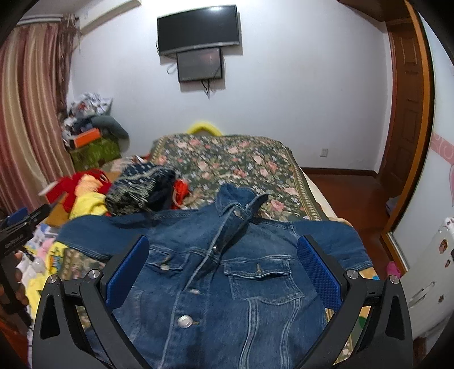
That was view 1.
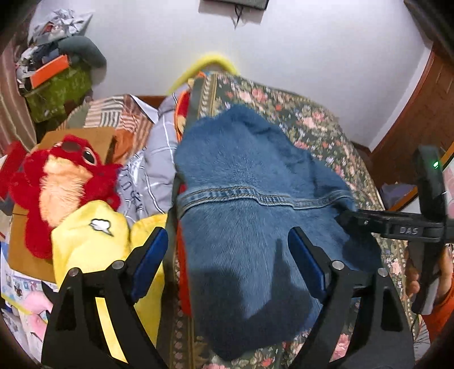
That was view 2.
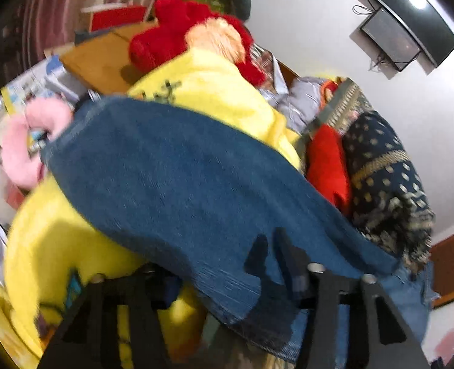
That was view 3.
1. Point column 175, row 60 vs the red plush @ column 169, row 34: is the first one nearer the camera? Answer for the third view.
yes
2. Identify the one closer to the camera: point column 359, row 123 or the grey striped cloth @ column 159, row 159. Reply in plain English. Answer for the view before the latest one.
The grey striped cloth @ column 159, row 159 is closest.
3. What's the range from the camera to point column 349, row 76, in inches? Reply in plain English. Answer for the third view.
Approximately 36.8 inches.
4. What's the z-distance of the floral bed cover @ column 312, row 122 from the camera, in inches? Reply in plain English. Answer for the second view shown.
Roughly 22.1 inches from the viewpoint.
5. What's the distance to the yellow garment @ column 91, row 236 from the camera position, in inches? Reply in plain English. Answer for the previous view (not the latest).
Roughly 8.5 inches from the viewpoint.
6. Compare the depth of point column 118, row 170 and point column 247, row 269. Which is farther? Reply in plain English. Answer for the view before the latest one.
Point column 118, row 170 is more distant.
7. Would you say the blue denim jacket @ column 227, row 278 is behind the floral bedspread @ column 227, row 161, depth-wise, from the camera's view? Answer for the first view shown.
no
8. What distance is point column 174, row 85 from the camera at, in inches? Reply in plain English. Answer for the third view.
The camera is 6.2 inches from point column 174, row 85.
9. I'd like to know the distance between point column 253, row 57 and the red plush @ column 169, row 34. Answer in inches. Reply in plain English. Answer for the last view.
I'd say 23.7 inches.
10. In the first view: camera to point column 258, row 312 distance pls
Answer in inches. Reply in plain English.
It's about 6.8 inches away.
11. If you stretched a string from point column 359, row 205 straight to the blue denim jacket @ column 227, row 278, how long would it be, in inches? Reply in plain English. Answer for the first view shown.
I get 61.8 inches.
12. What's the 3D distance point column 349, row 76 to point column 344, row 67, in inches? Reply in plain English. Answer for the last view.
It comes to 2.9 inches.
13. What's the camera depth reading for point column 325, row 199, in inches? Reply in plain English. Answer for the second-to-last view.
Around 7.8 inches.
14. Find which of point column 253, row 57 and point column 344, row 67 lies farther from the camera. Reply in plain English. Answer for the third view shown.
Point column 344, row 67.
